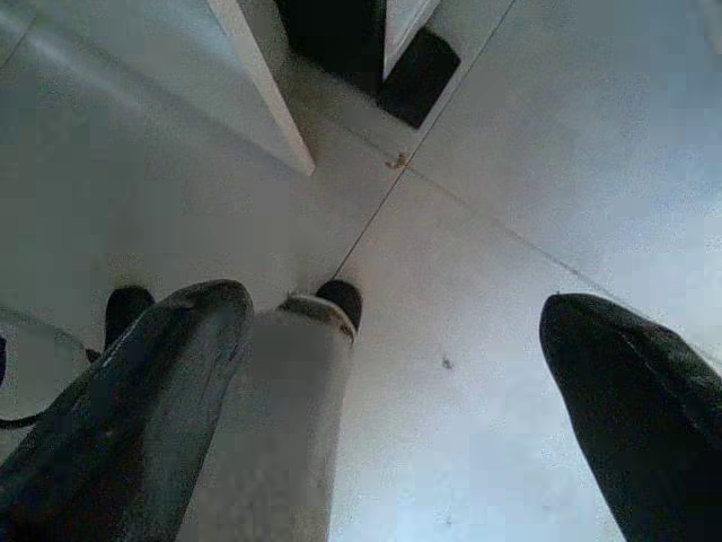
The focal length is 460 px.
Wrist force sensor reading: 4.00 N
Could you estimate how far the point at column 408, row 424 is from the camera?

60.6 centimetres

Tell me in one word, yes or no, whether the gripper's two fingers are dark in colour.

Yes

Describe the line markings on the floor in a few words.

Thin, straight, crossing lines

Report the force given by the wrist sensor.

The wrist sensor reads 4.00 N.

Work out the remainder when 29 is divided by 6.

The remainder is 5.

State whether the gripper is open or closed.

The gripper is open.

